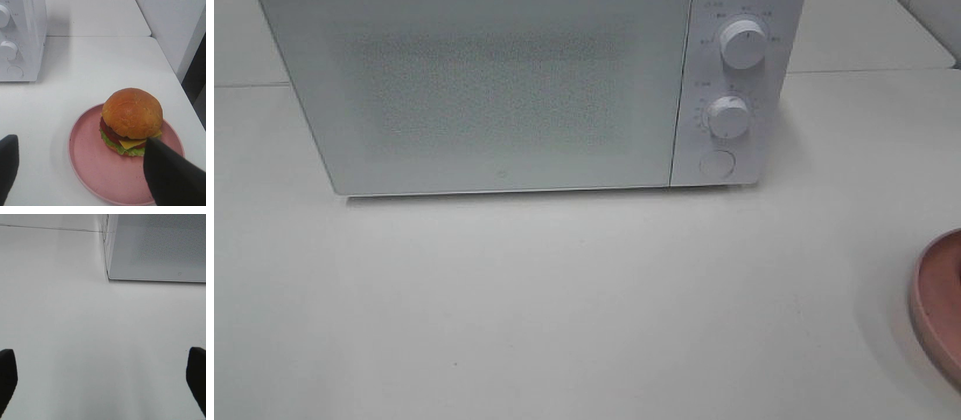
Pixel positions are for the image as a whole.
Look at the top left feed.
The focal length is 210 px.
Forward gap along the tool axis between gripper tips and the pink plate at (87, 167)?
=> ~21 centimeters
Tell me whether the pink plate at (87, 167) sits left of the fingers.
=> no
